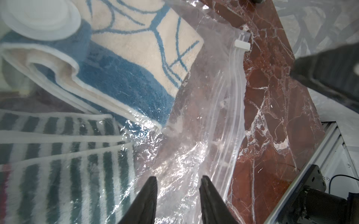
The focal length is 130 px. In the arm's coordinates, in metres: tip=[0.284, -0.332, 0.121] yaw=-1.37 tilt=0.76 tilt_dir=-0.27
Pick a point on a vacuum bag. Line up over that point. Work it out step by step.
Vacuum bag: at (203, 120)
Going straight down, the gripper lands at: (151, 159)
Error right in the picture: about 0.093 m
Error up in the picture: about 0.060 m
Picture right, in the arm's axes = (cos(yaw), sin(yaw)) = (cos(-1.37), sin(-1.37)) = (0.199, -0.980)
Picture up, in the arm's axes = (-sin(yaw), cos(yaw)) = (0.980, 0.199)
Move = error right * picture right + error up * picture up = 0.093 * (0.199, -0.980) + 0.060 * (0.980, 0.199) = (0.077, -0.079) m
Goal = tip + move = (0.284, -0.332) + (0.077, -0.079) = (0.361, -0.411) m
Length of the move = sqrt(0.077^2 + (-0.079)^2) = 0.110 m
Lined up to begin with (within 0.02 m)? 0.110 >= 0.02, so no
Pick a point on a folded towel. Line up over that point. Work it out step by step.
Folded towel: at (140, 45)
Going straight down, the gripper lands at: (151, 159)
Error right in the picture: about -0.030 m
Error up in the picture: about 0.141 m
Picture right, in the arm's axes = (cos(yaw), sin(yaw)) = (cos(-1.37), sin(-1.37)) = (0.199, -0.980)
Picture up, in the arm's axes = (-sin(yaw), cos(yaw)) = (0.980, 0.199)
Move = error right * picture right + error up * picture up = -0.030 * (0.199, -0.980) + 0.141 * (0.980, 0.199) = (0.132, 0.057) m
Goal = tip + move = (0.284, -0.332) + (0.132, 0.057) = (0.416, -0.275) m
Length of the move = sqrt(0.132^2 + 0.057^2) = 0.144 m
Lined up to begin with (within 0.02 m)? 0.144 >= 0.02, so no
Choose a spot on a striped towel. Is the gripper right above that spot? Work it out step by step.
Striped towel: at (58, 174)
Going straight down, the gripper lands at: (151, 159)
Error right in the picture: about -0.100 m
Error up in the picture: about -0.003 m
Picture right, in the arm's axes = (cos(yaw), sin(yaw)) = (cos(-1.37), sin(-1.37)) = (0.199, -0.980)
Picture up, in the arm's axes = (-sin(yaw), cos(yaw)) = (0.980, 0.199)
Move = error right * picture right + error up * picture up = -0.100 * (0.199, -0.980) + (-0.003) * (0.980, 0.199) = (-0.023, 0.097) m
Goal = tip + move = (0.284, -0.332) + (-0.023, 0.097) = (0.261, -0.235) m
Length of the move = sqrt((-0.023)^2 + 0.097^2) = 0.100 m
Lined up (within 0.02 m)? 0.100 >= 0.02, so no
